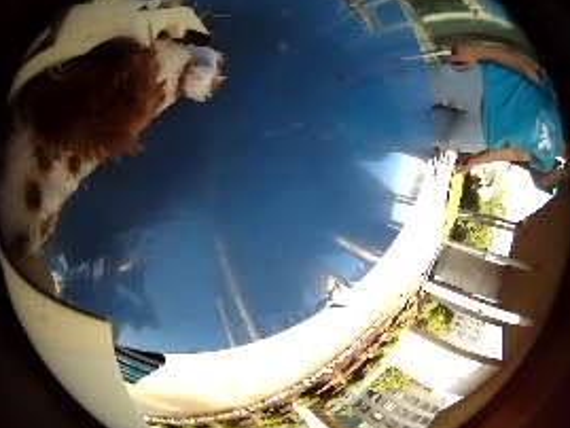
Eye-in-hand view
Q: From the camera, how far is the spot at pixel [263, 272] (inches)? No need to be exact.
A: 6 in
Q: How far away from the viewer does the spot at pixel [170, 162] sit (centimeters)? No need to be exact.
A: 8 cm
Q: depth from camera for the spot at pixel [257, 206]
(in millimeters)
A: 118 mm
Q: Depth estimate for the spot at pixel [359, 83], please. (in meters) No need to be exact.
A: 0.14 m
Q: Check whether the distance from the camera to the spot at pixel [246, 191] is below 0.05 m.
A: no
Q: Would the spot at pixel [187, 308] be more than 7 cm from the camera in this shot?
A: yes
